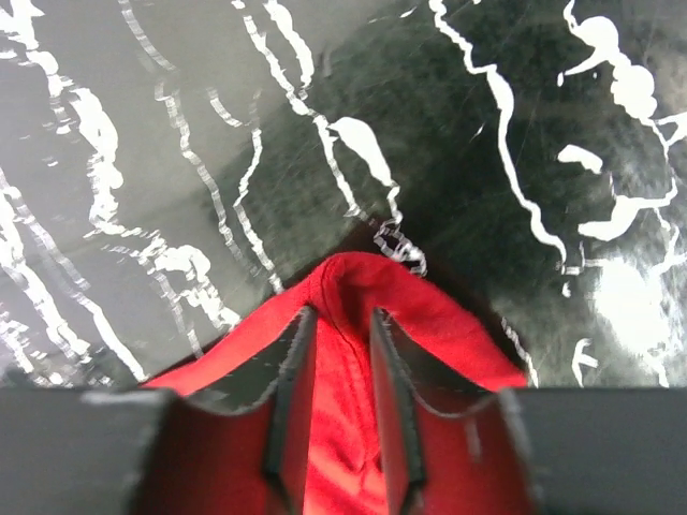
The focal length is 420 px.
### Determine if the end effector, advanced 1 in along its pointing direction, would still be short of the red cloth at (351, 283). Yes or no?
no

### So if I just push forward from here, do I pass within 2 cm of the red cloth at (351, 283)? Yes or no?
yes

